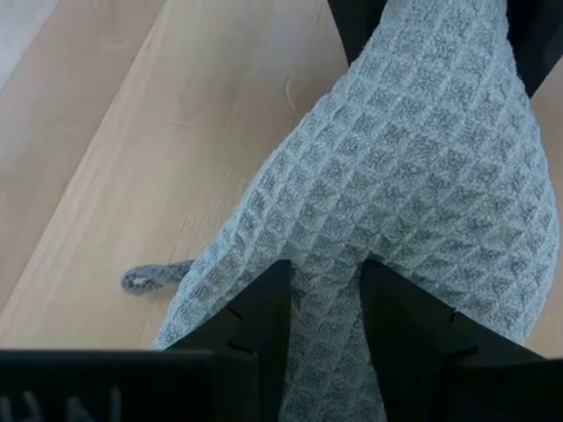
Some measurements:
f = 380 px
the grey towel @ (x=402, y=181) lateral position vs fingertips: right: 1.8 cm
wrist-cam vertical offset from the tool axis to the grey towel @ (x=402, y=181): up: 3.0 cm
